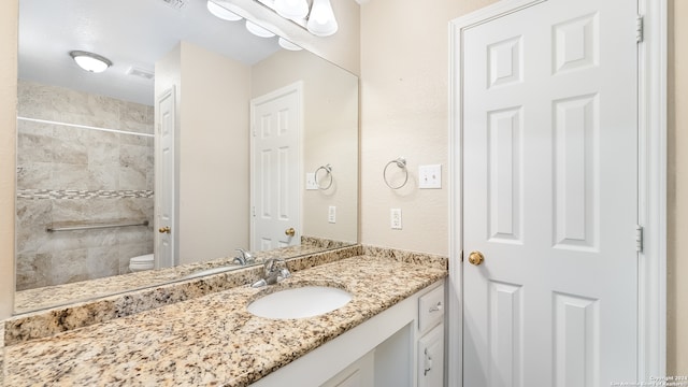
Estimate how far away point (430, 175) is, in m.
1.502
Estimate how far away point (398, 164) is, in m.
1.604
